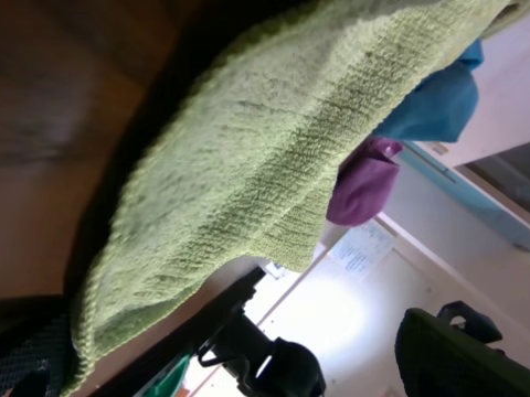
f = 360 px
approach-axis distance from fingertips to the green cloth seen at (225, 193) = 4 cm
measured fingertip distance to the blue cloth seen at (430, 117) = 42 cm
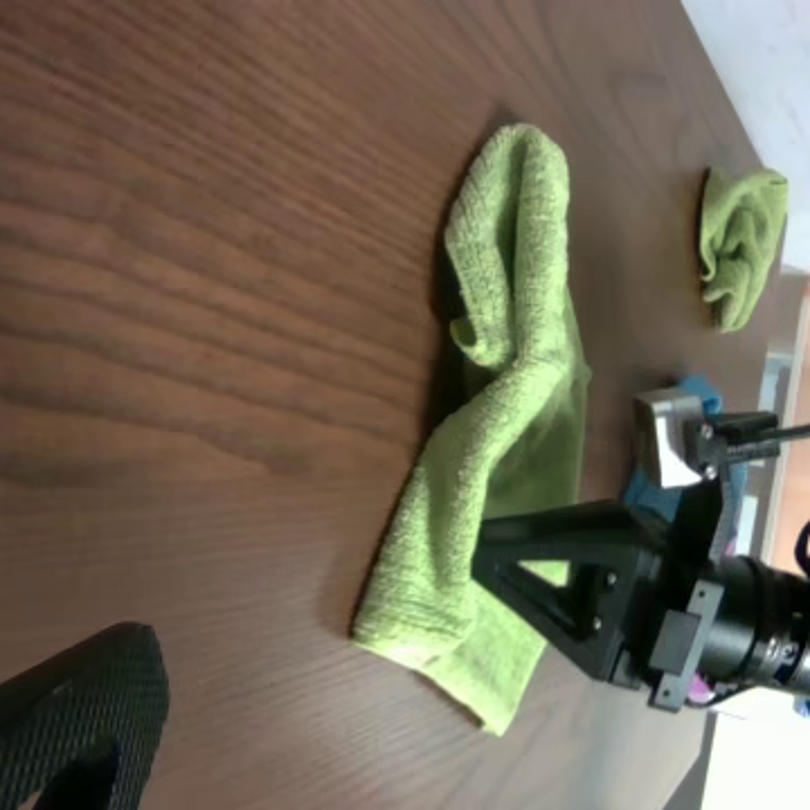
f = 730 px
approach-axis distance from fingertips to the green cloth seen at (502, 221) = 27 cm
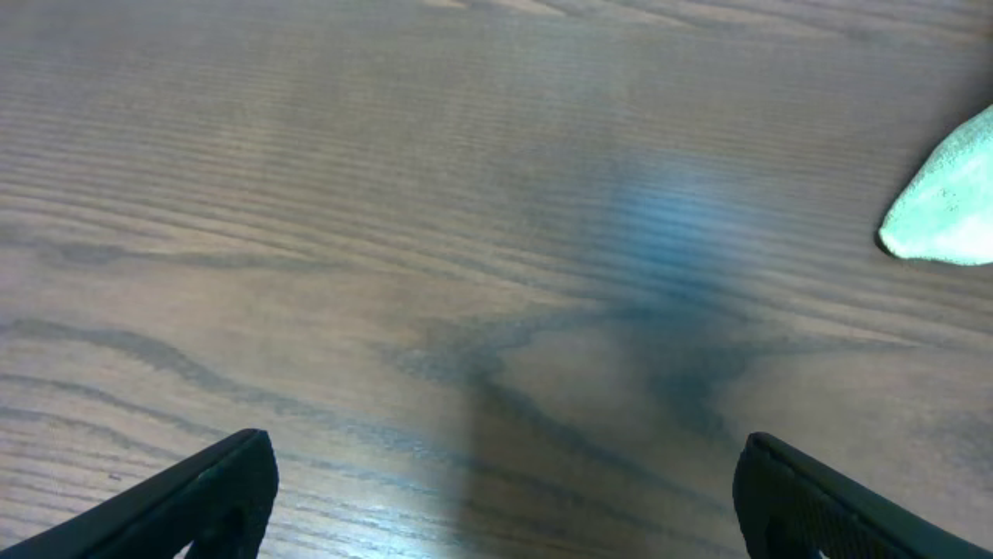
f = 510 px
approach-axis distance from fingertips to the green cloth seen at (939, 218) = 14 cm
